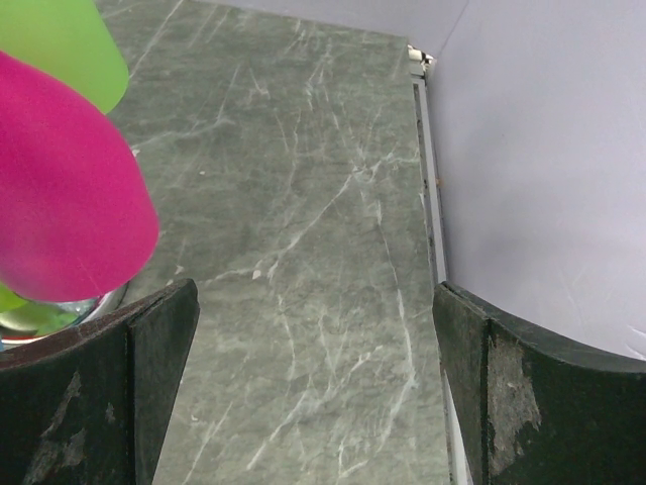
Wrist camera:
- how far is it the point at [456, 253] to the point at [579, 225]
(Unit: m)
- 0.191 meters.
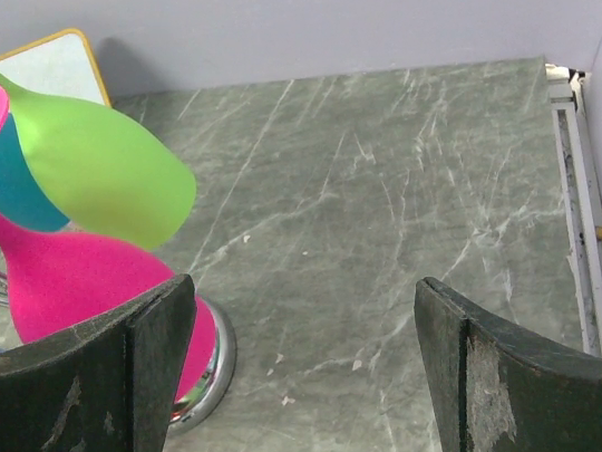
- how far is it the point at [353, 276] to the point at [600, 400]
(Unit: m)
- 0.406 meters.
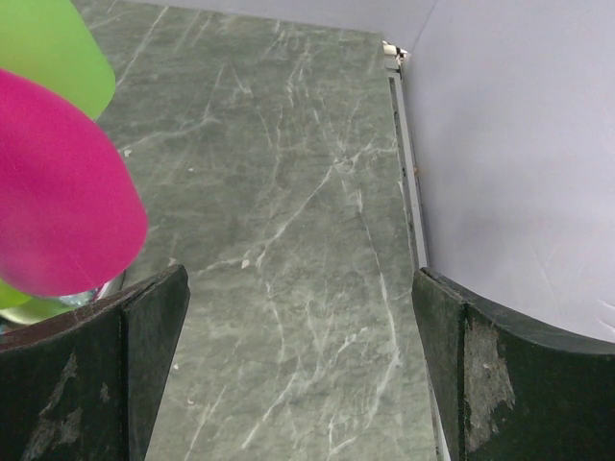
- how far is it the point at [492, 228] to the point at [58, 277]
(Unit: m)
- 0.369 meters.
